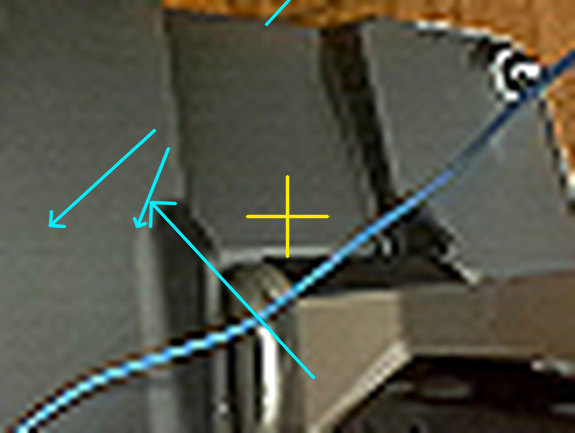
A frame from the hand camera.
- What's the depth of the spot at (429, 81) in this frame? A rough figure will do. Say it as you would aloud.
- Six hundred twenty-six millimetres
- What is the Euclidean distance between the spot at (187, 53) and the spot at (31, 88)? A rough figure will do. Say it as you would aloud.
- One hundred fifty-three millimetres
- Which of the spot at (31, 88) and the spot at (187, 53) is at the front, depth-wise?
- The spot at (31, 88)
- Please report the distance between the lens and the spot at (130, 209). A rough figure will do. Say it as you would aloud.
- Four hundred forty-seven millimetres
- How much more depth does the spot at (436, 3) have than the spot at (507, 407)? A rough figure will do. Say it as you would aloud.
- Seven hundred thirty-two millimetres
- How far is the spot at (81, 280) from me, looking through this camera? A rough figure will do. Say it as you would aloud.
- Four hundred nineteen millimetres
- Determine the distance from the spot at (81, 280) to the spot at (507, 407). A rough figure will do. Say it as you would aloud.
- Two hundred sixty-seven millimetres
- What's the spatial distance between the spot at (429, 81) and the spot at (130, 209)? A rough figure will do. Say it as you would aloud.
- Three hundred twenty-nine millimetres
